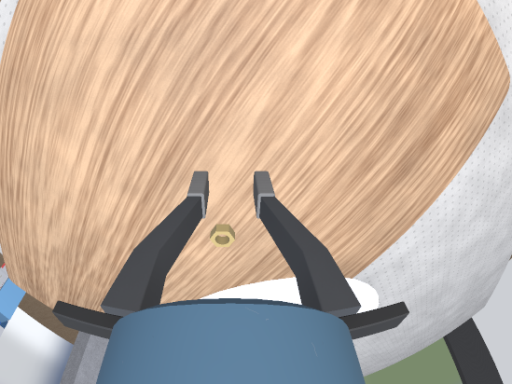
| EE-frame vertical error the nut | 5.4 centimetres down |
| shift to point the jaws at the surface at (363, 157) | 9.0 centimetres to the right and 1.5 centimetres up |
| gap fingertips the surface at (337, 222) | 9.3 centimetres |
